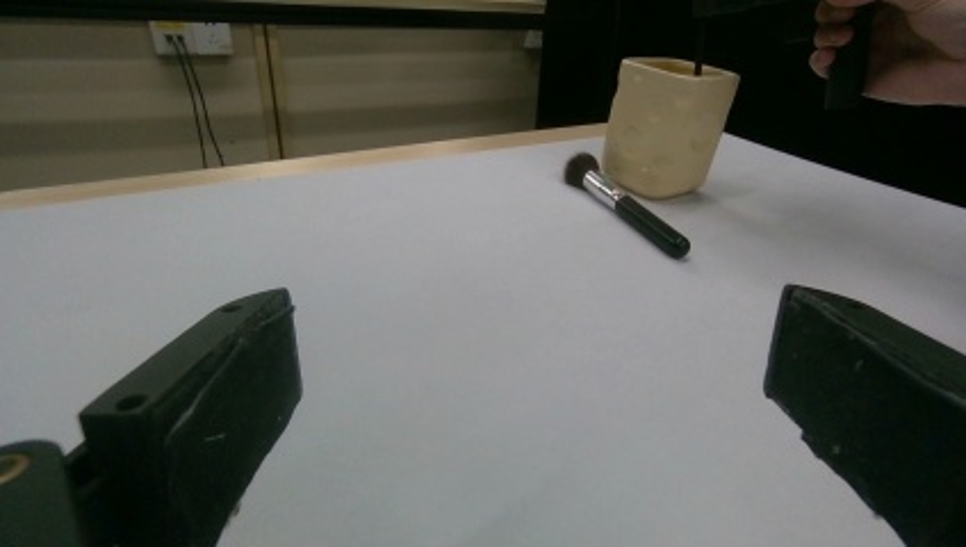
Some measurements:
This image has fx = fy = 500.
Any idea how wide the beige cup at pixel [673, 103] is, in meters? about 0.094 m
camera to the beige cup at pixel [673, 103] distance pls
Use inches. about 15.8 in
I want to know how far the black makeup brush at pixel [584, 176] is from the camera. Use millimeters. about 453 mm
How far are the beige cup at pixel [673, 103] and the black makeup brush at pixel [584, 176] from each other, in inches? about 3.7 in
